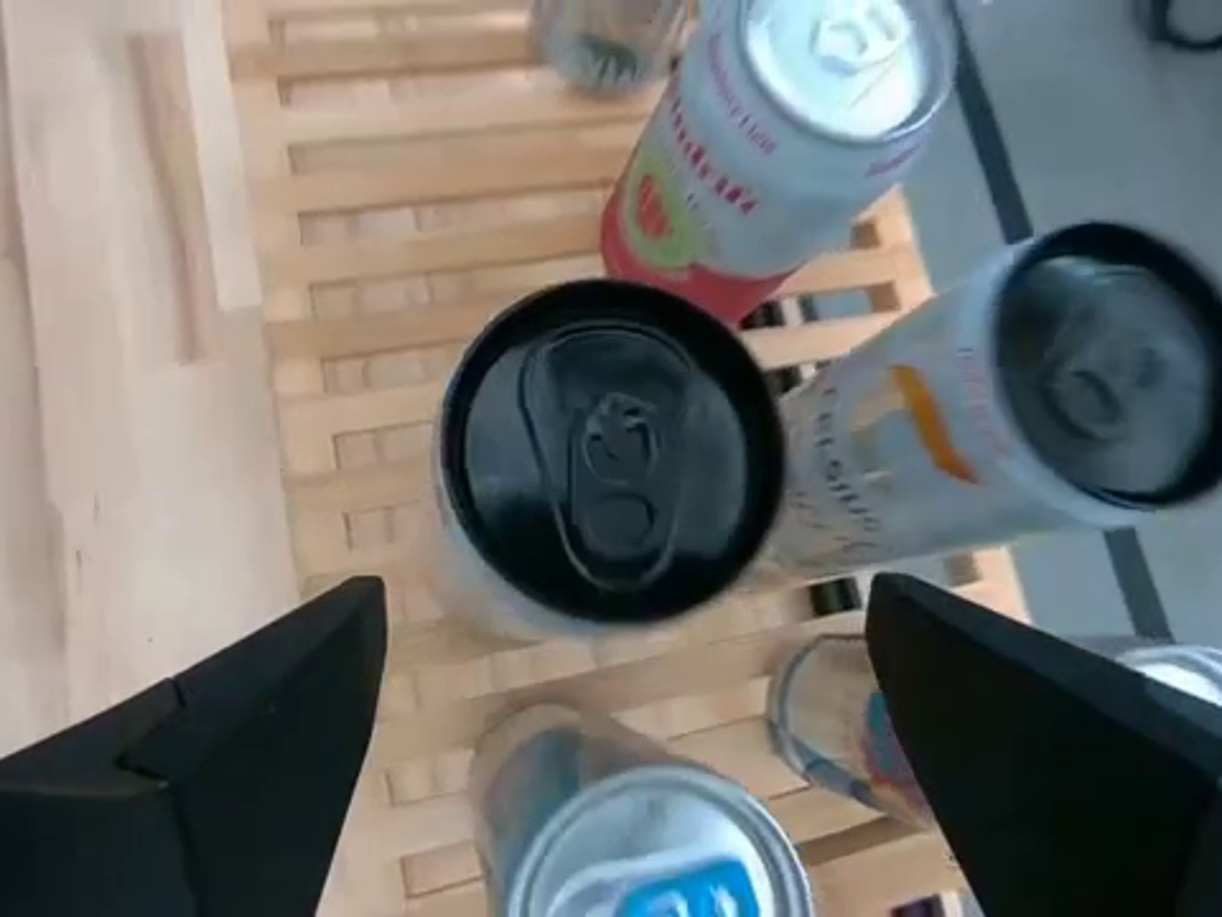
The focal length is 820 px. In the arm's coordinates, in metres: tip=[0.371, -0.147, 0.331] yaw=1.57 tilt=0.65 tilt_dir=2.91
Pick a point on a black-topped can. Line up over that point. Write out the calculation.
Black-topped can: pixel (614, 485)
Where the gripper would land: (617, 611)
Error right in the picture ~ 0.000 m
Error up in the picture ~ 0.019 m
Picture right, in the arm's axes = (cos(yaw), sin(yaw)) = (cos(1.57), sin(1.57)) = (0.001, 1.000)
Picture up, in the arm's axes = (-sin(yaw), cos(yaw)) = (-1.000, 0.001)
Move = error right * picture right + error up * picture up = 0.000 * (0.001, 1.000) + 0.019 * (-1.000, 0.001) = (-0.019, 0.000) m
New position = tip + move = (0.371, -0.147) + (-0.019, 0.000) = (0.352, -0.147) m
Distance to move = sqrt((-0.019)**2 + 0.000**2) = 0.019 m
Lined up before the move (within 0.02 m)? 0.019 < 0.02, so yes
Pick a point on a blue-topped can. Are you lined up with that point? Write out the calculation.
Blue-topped can: pixel (630, 854)
Where the gripper would land: (617, 611)
Error right in the picture ~ 0.008 m
Error up in the picture ~ -0.037 m
Picture right, in the arm's axes = (cos(yaw), sin(yaw)) = (cos(1.57), sin(1.57)) = (0.001, 1.000)
Picture up, in the arm's axes = (-sin(yaw), cos(yaw)) = (-1.000, 0.001)
Move = error right * picture right + error up * picture up = 0.008 * (0.001, 1.000) + (-0.037) * (-1.000, 0.001) = (0.037, 0.008) m
New position = tip + move = (0.371, -0.147) + (0.037, 0.008) = (0.408, -0.139) m
Distance to move = sqrt(0.037**2 + 0.008**2) = 0.038 m
Lined up (within 0.02 m)? 0.038 >= 0.02, so no
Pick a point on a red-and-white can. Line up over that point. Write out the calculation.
Red-and-white can: pixel (793, 110)
Where the gripper would land: (617, 611)
Error right in the picture ~ 0.051 m
Error up in the picture ~ 0.117 m
Picture right, in the arm's axes = (cos(yaw), sin(yaw)) = (cos(1.57), sin(1.57)) = (0.001, 1.000)
Picture up, in the arm's axes = (-sin(yaw), cos(yaw)) = (-1.000, 0.001)
Move = error right * picture right + error up * picture up = 0.051 * (0.001, 1.000) + 0.117 * (-1.000, 0.001) = (-0.117, 0.051) m
New position = tip + move = (0.371, -0.147) + (-0.117, 0.051) = (0.254, -0.096) m
Distance to move = sqrt((-0.117)**2 + 0.051**2) = 0.128 m
Lined up before the move (within 0.02 m)? 0.128 >= 0.02, so no
